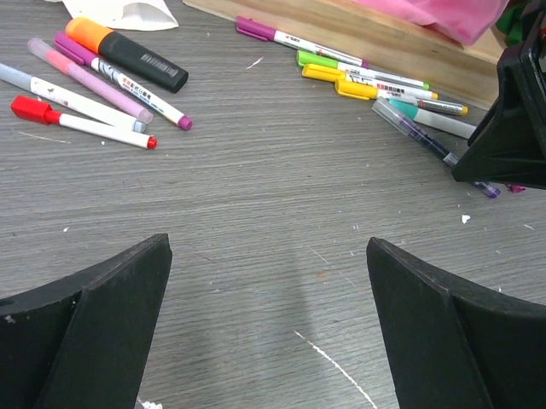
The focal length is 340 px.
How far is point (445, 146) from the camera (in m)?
0.32
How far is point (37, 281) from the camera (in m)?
0.21
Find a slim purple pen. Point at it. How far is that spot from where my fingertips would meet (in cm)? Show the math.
Where the fingertips would meet: at (268, 243), depth ≈ 14.9 cm
Slim purple pen: at (38, 47), depth ≈ 27.0 cm
Ahead = object depth - fingertip depth = 27.0 - 14.9 = 12.1 cm
Right of the fingertips ≈ -19.0 cm
Down from the fingertips ≈ -14.7 cm
Straight-line distance = sqrt(ahead^2 + right^2 + down^2) = sqrt(12.1^2 + (-19.0)^2 + (-14.7)^2) = 26.9 cm
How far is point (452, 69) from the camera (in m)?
0.33
